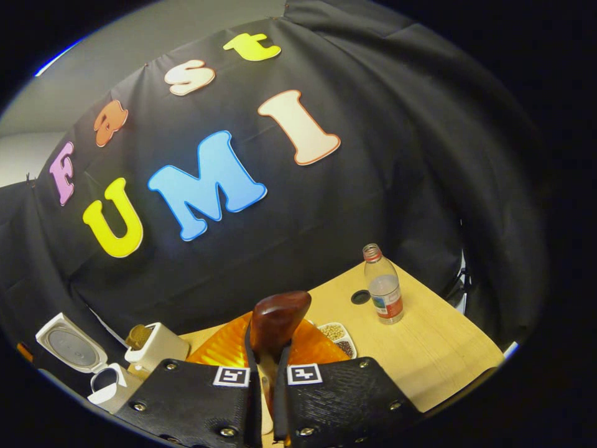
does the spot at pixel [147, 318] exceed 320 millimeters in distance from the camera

yes

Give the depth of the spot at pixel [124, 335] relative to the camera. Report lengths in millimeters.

583 millimeters

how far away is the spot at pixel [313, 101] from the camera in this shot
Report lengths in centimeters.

60 centimeters

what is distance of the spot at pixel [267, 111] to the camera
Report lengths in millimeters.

594 millimeters

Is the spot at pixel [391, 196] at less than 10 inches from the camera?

no

